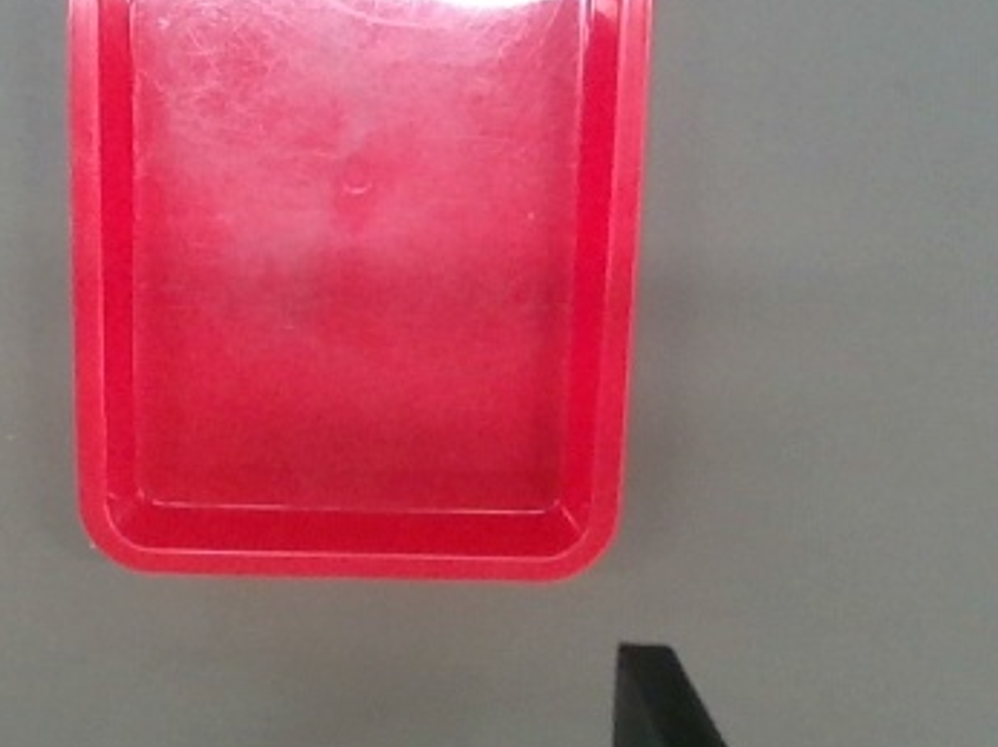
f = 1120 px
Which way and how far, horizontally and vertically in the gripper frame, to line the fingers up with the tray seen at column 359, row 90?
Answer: It's 9 millimeters right and 98 millimeters up in the gripper's frame.
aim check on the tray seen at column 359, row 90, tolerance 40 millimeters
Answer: no
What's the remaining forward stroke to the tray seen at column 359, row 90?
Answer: 392 millimeters from the fingertips.
